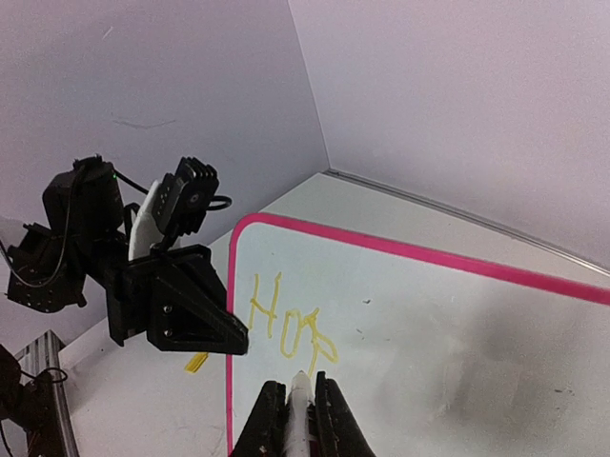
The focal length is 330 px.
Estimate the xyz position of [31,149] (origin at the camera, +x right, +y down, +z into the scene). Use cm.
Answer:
(-43.3, -13.0, 40.3)

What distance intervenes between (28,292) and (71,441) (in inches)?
11.17

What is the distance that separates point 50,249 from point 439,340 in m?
0.308

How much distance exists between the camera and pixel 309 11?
57.3 cm

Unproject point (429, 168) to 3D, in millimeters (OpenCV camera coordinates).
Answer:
(248, -115, 580)

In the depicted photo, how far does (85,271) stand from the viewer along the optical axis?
0.868 feet

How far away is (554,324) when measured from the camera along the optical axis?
0.101m

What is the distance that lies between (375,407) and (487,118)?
459 millimetres

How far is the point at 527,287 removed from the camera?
0.108m

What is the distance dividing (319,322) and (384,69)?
51.5cm

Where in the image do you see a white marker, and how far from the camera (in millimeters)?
(299, 409), 78 millimeters

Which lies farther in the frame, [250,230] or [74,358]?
[74,358]

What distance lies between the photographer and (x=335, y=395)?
3.16 inches

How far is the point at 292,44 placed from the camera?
640 millimetres

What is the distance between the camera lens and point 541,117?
0.356 metres

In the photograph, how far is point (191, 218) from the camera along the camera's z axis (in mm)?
224

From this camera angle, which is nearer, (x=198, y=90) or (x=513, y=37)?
(x=513, y=37)

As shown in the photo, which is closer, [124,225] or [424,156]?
[124,225]
